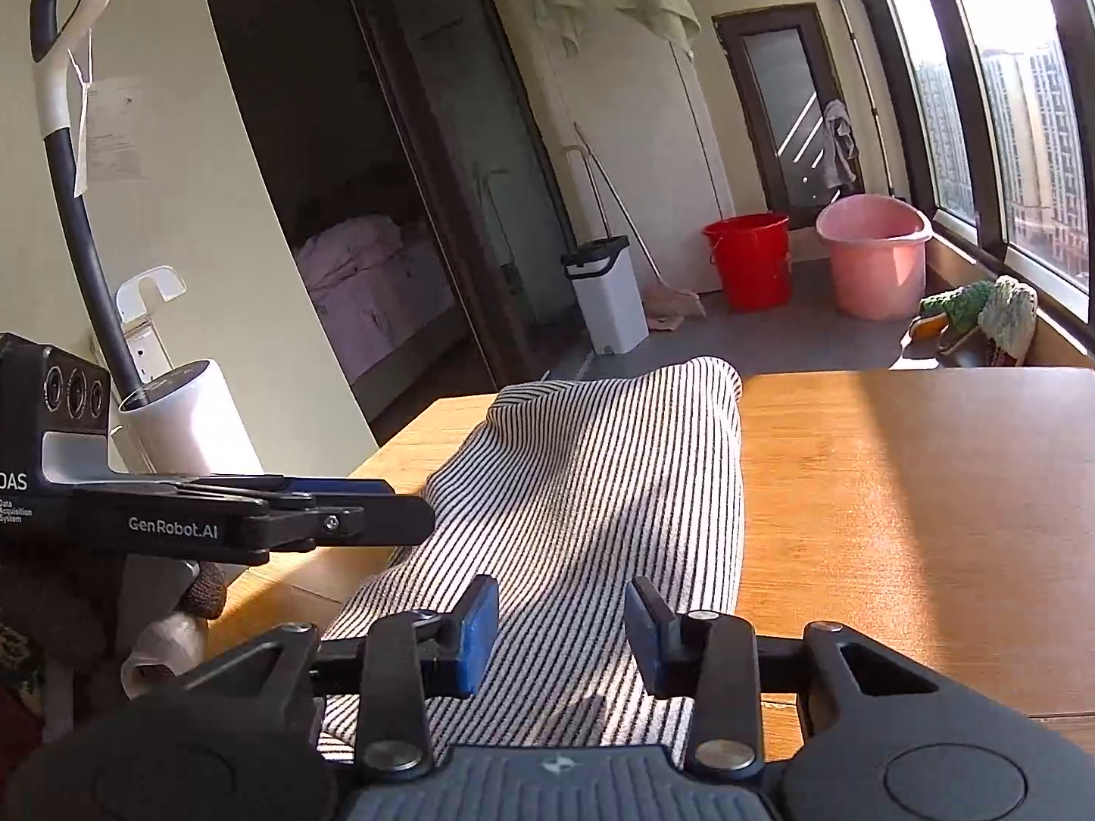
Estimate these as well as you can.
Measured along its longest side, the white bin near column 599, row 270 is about 41cm.
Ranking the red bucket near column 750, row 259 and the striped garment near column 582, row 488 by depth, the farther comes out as the red bucket.
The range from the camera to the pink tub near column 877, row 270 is 153cm.
